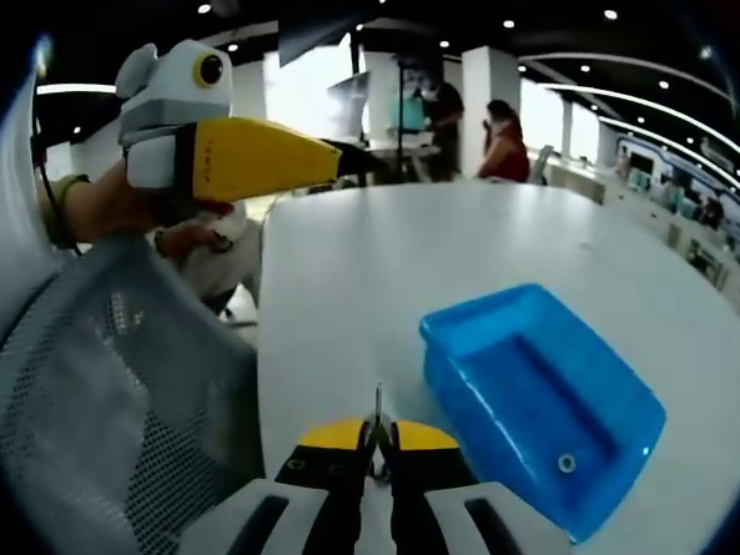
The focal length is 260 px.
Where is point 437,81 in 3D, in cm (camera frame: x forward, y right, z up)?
(136.8, 43.4, 131.6)

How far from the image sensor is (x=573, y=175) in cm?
216.3

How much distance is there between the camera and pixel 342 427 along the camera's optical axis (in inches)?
3.52

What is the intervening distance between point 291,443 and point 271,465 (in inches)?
0.86

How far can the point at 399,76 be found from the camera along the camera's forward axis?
1.464 m

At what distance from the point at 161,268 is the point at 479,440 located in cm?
24.6

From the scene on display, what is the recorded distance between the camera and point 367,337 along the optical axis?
0.755ft

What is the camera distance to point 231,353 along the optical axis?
0.194 metres

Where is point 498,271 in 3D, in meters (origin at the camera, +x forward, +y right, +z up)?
(0.316, 0.167, 0.009)

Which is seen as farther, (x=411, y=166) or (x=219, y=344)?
(x=411, y=166)

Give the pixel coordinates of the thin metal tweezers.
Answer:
(377,409)

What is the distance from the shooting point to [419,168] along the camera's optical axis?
6.910 feet

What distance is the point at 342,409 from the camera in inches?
6.62

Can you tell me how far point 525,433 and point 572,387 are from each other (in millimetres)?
60

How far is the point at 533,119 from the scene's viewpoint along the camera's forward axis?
3.489 m

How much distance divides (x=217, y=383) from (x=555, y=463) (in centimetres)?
25.1

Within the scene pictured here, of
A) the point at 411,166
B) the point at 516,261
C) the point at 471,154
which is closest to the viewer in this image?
the point at 516,261

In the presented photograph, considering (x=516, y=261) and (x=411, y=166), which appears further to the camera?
(x=411, y=166)
